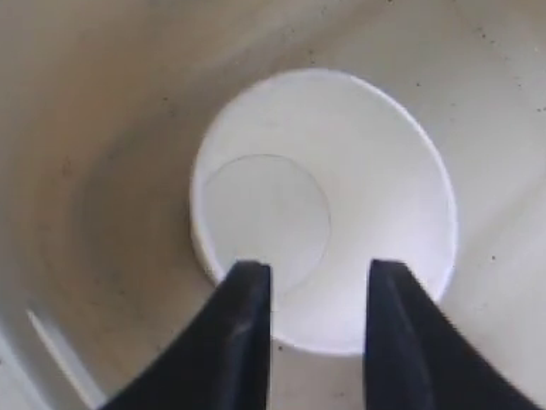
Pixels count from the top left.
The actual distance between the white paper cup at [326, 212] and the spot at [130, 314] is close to 0.076 metres.
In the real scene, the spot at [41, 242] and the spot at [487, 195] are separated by 0.176 metres, point to point.
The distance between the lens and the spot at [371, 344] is 0.112 metres.
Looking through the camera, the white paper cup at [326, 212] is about 0.256 metres away.
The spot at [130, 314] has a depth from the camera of 0.253 metres.
